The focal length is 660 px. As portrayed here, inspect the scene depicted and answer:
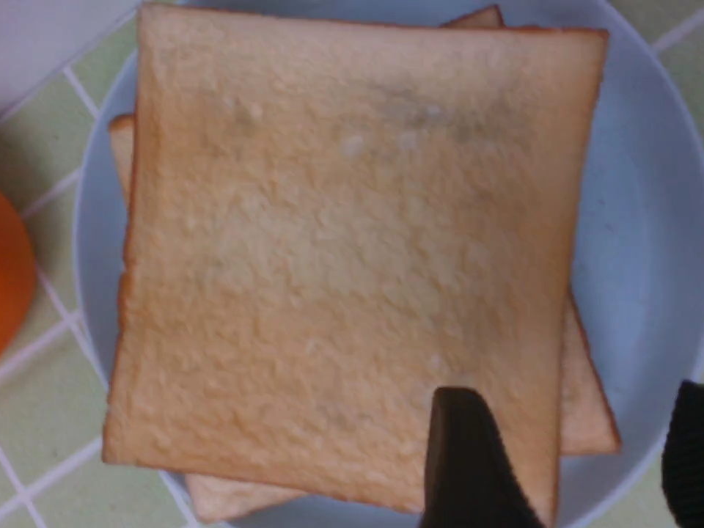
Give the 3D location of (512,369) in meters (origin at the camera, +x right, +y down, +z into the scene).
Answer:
(0.038, 0.025, 0.159)

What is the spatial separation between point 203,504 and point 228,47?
11.9 cm

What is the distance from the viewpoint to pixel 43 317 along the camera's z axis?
0.760 ft

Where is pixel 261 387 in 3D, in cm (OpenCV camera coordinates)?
(-2.3, 3.1, 16.4)

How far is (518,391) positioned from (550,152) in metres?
0.057

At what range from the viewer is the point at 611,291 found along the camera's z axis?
19.7 centimetres

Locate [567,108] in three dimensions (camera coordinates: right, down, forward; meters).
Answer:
(0.051, -0.037, 0.160)

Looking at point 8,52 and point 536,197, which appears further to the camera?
point 8,52

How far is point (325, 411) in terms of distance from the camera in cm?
16.3

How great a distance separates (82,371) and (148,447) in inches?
3.05

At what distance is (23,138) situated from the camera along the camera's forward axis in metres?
0.241

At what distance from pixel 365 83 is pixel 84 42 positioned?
0.422 feet

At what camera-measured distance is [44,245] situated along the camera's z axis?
0.235m

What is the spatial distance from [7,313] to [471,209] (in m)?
0.151

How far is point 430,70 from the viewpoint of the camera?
0.537ft

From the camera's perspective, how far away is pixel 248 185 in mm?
165

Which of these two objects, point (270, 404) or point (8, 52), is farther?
point (8, 52)

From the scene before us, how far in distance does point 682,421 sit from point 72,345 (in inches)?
7.60

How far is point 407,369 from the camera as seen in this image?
16.1 centimetres

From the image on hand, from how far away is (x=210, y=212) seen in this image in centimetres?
16.5

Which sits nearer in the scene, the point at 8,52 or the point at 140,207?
the point at 140,207
